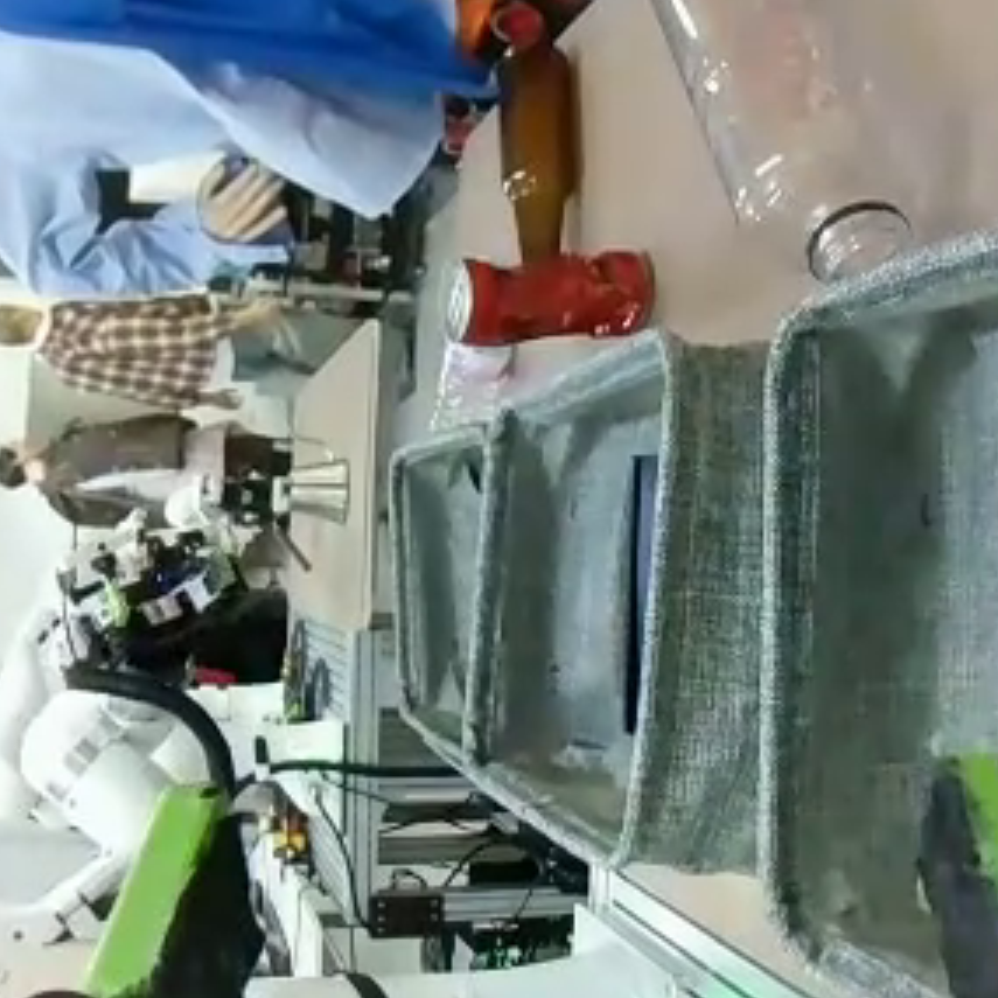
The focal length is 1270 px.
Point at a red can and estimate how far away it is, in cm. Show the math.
Location: (565, 295)
Edge pixels: (449, 304), (652, 294)
Span in pixels = √((652 - 449)² + (304 - 294)²) = 203 px
Real span ≈ 12.3 cm
Depth = focal length · real span / span in pixels = 1270 · 12.3 / 203 = 77.0 cm
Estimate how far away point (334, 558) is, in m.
2.531
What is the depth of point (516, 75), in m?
0.945
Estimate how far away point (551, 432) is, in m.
0.745
